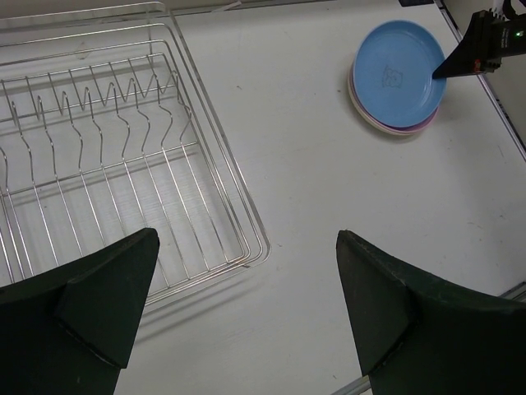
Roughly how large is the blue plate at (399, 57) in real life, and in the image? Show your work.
Real span ≈ 21.9 cm
Edges: (399, 20), (399, 127)
Span in the image = 127 − 20 = 107 px
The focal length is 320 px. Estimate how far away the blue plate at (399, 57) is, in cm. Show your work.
Depth = focal length × real span ÷ span in the image = 320 × 21.9 ÷ 107 = 65.5 cm
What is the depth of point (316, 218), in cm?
55.5
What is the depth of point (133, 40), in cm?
55.7
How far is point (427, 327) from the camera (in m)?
0.068
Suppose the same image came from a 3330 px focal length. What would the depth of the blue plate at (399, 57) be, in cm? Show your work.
Depth = focal length × real span ÷ span in the image = 3330 × 21.9 ÷ 107 = 681.6 cm
